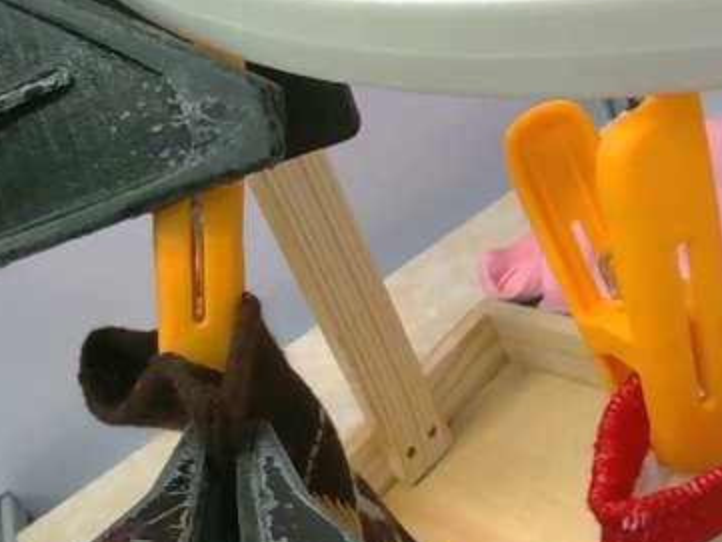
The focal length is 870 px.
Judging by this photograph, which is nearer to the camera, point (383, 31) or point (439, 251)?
point (383, 31)

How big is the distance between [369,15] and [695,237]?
2.01 inches

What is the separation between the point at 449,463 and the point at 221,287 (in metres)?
0.475

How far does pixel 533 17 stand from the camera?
9.5 centimetres

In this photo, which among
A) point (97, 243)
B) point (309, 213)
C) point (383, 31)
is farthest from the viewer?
point (97, 243)

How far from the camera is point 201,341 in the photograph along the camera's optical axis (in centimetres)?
14.1

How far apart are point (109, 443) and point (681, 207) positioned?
78.4 cm

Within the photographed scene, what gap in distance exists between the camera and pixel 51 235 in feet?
0.434

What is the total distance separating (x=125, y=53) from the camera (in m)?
0.125

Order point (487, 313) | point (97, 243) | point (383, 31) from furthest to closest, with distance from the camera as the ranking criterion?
1. point (97, 243)
2. point (487, 313)
3. point (383, 31)

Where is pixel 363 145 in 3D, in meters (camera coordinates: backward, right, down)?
(-0.822, -0.001, -0.117)

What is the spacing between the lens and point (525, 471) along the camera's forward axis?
1.838 ft

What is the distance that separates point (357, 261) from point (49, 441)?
0.435 metres

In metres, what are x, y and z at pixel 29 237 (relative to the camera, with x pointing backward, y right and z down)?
(-0.133, -0.053, -0.005)

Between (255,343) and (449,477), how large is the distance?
463mm

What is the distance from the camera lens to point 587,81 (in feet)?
0.325

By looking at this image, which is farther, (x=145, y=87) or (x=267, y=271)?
(x=267, y=271)

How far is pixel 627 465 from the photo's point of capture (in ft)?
0.434

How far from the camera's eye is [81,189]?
13.2cm

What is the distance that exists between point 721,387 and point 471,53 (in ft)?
0.202

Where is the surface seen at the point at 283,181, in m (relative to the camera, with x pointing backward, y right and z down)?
(-0.478, -0.044, -0.049)

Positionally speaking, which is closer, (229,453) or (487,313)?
(229,453)

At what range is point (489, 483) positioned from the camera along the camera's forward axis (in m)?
0.564
